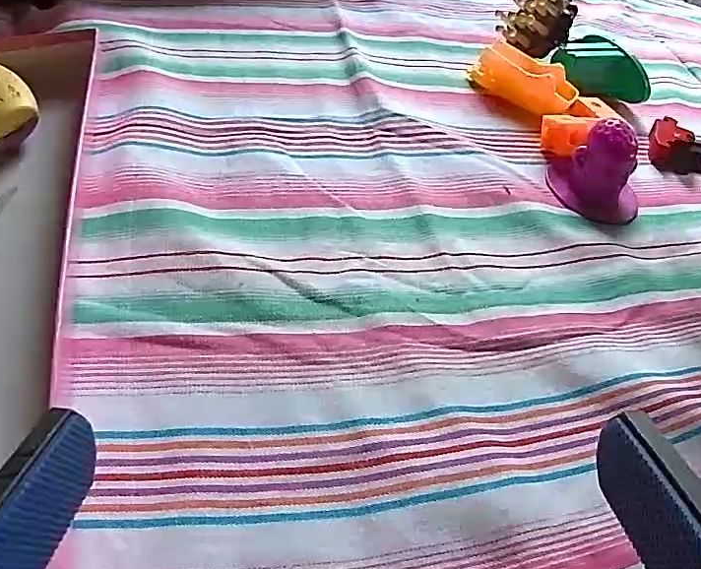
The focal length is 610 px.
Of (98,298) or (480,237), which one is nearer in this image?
(98,298)

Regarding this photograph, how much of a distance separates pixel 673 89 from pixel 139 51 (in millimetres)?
409

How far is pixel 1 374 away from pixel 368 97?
24.4cm

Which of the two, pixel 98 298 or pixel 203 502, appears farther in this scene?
pixel 98 298

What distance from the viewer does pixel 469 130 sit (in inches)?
13.24

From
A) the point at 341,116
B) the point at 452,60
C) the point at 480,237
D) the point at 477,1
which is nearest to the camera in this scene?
the point at 480,237

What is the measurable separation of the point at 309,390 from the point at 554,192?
183 mm

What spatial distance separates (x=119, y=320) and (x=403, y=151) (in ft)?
0.56

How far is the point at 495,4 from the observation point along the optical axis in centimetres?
47.0

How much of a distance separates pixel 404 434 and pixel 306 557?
5.4 centimetres

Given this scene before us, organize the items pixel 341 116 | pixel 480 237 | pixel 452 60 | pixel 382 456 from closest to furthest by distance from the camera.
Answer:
pixel 382 456 → pixel 480 237 → pixel 341 116 → pixel 452 60

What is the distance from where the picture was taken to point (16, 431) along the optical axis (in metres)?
0.17

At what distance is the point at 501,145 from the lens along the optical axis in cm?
33.4

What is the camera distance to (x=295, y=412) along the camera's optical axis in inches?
7.84

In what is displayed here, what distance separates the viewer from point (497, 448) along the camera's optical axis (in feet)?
0.65

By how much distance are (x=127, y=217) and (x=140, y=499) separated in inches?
4.87

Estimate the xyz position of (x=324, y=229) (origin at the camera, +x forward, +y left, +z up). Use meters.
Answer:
(0.261, 0.011, 0.024)

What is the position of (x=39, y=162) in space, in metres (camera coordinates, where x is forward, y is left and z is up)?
(0.258, 0.148, 0.056)

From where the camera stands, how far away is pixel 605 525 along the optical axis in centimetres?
18.2

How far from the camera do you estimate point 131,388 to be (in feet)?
0.64

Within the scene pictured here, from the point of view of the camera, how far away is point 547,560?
0.17m

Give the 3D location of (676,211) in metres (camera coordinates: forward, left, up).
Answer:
(0.317, -0.192, 0.040)

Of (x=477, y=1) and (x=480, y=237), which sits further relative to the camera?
(x=477, y=1)
